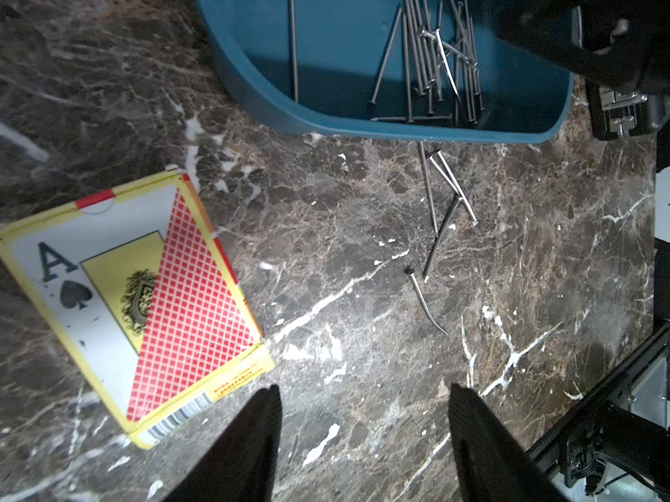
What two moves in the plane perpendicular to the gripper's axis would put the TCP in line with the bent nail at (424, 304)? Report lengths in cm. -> Right 5 centimeters, down 7 centimeters.
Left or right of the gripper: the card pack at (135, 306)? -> Left.
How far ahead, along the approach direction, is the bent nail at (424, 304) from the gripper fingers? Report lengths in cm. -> Roughly 12 centimeters.
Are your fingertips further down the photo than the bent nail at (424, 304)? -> Yes.
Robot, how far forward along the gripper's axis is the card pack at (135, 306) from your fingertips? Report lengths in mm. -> Roughly 38 millimeters.
